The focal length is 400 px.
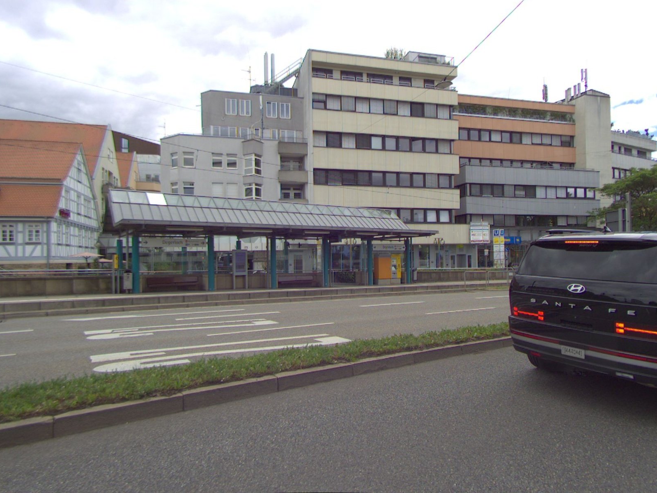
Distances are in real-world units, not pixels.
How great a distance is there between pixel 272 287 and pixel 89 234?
26633 mm

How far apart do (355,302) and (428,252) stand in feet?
114

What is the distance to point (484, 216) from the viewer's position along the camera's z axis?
52.7 metres

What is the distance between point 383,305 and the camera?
44.2 ft

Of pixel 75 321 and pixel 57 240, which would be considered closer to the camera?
pixel 75 321

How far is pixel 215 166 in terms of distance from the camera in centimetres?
4514

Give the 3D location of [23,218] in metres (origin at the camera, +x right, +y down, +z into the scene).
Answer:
(-22.02, -1.92, 28.96)

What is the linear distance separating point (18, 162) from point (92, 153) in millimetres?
13189

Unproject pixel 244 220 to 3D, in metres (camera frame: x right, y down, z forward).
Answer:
(-4.61, -1.38, 22.00)

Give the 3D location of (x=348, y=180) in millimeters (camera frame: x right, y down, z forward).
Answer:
(2130, -6734, 43208)

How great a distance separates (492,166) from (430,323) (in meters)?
49.3

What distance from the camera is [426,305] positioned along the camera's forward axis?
13.0 meters

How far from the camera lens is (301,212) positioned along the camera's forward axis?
2509 centimetres

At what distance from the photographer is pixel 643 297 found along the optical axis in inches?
134

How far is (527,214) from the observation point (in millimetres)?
61742

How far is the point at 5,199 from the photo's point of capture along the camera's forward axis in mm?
29528

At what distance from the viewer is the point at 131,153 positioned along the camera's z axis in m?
60.9

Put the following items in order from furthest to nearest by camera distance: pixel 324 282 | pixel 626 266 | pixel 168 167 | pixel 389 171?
pixel 389 171 > pixel 168 167 > pixel 324 282 > pixel 626 266

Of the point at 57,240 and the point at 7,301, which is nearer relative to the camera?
the point at 7,301

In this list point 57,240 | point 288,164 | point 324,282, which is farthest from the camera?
point 288,164

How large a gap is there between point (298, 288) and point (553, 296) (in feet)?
56.8

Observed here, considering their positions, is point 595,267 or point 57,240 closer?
point 595,267

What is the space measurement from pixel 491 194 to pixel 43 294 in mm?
49613
